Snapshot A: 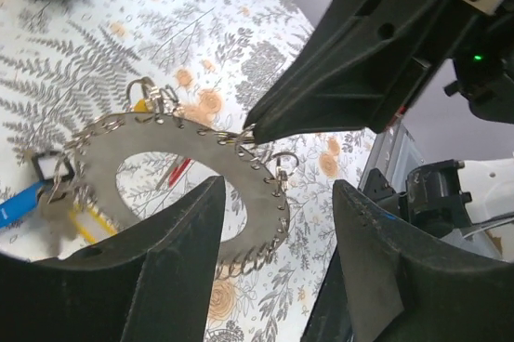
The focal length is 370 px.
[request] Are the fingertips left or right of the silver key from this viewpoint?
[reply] Right
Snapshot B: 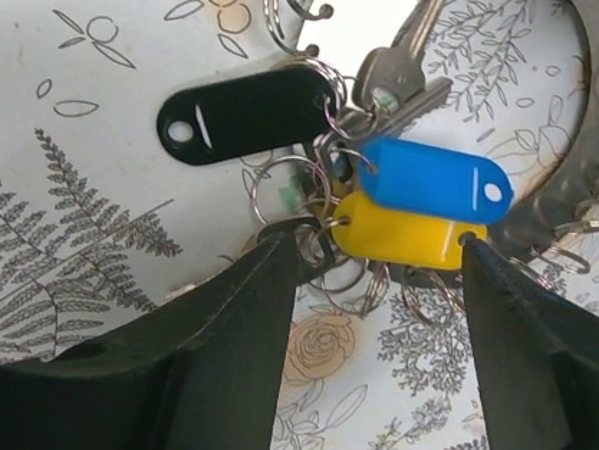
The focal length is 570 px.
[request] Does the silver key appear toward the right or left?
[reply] Right
